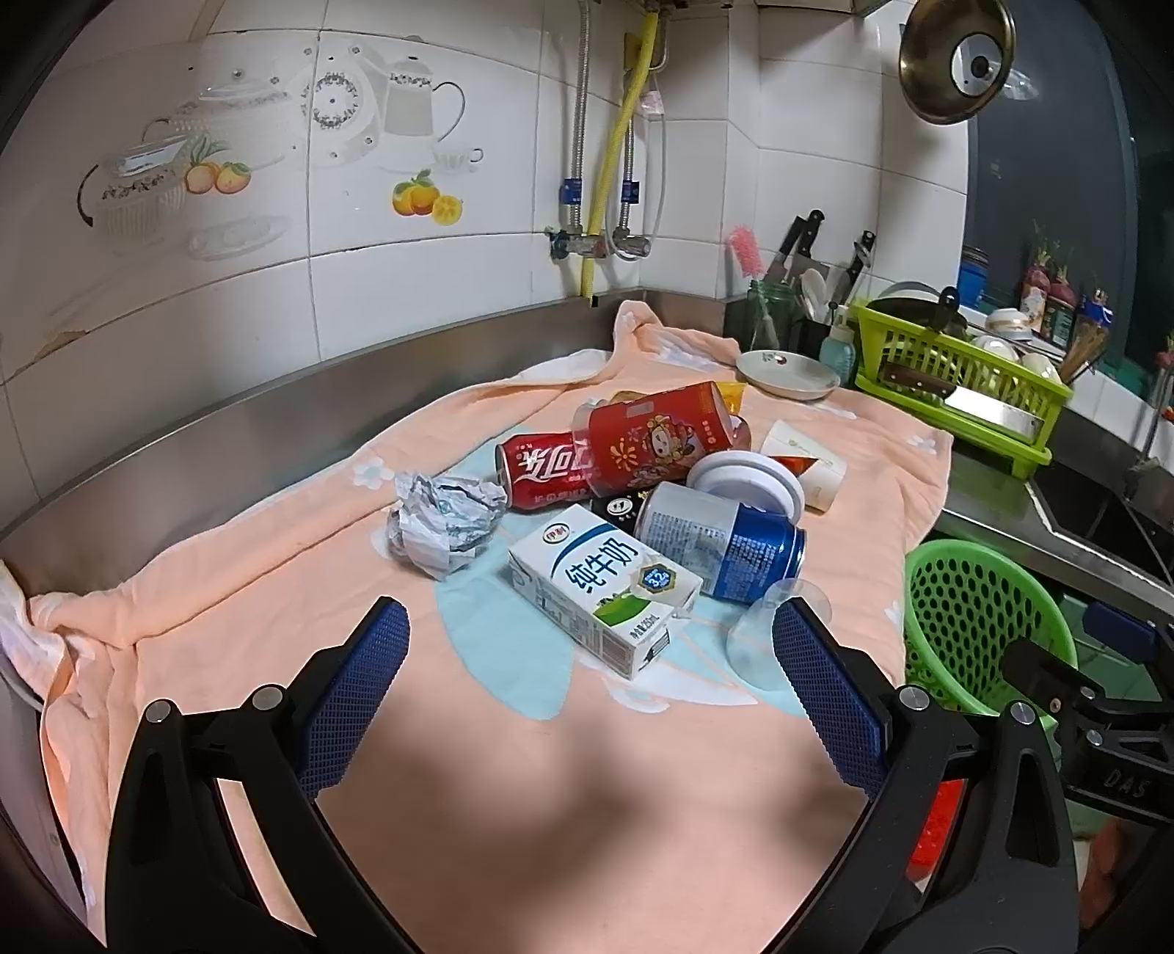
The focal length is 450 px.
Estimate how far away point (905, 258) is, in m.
0.701
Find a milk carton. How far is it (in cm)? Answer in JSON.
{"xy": [605, 587], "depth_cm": 25.7}
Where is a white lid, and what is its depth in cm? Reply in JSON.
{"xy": [748, 481], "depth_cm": 30.0}
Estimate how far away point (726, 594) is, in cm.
29.0
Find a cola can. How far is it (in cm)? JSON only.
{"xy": [543, 470], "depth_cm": 35.3}
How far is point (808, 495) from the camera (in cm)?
38.7
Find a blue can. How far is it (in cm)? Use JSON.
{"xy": [723, 539], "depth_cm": 27.3}
